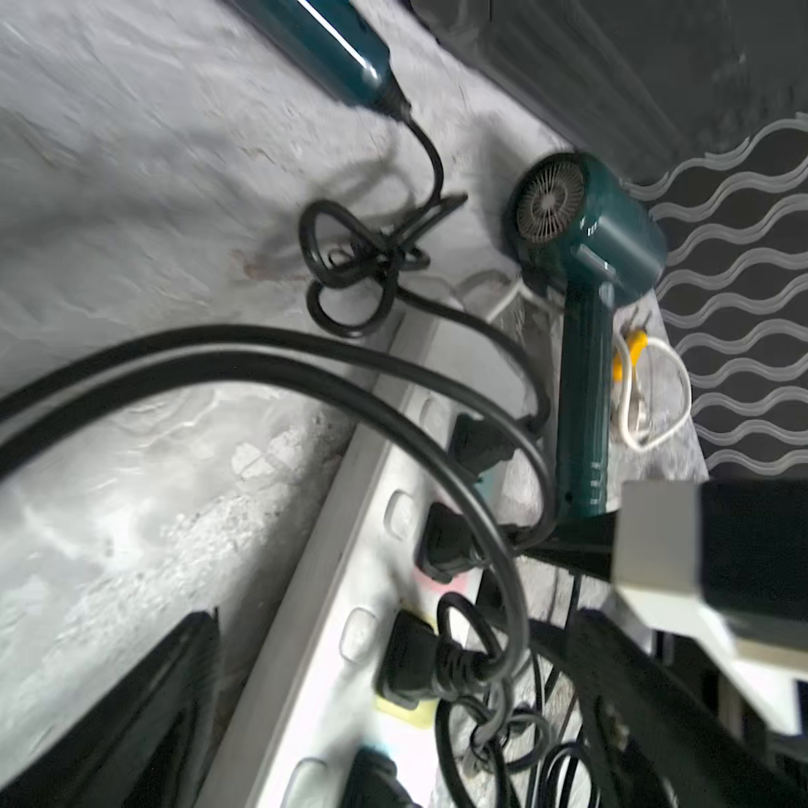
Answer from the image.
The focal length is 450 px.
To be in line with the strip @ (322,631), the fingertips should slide 0.026 m to the left.
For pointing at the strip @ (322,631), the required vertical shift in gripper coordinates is down.
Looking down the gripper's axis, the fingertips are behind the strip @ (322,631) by 0.037 m.
